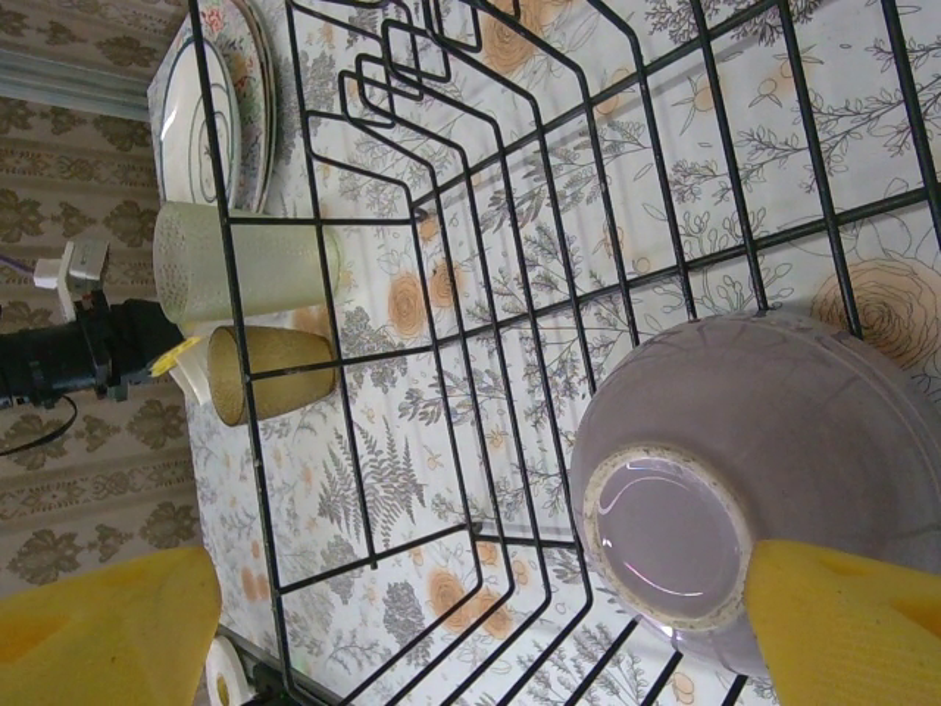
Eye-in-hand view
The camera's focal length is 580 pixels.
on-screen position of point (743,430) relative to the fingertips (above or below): Above.
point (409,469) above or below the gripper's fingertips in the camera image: Above.
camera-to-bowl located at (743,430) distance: 14.5 centimeters.
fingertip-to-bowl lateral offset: Right: 6.7 centimeters.
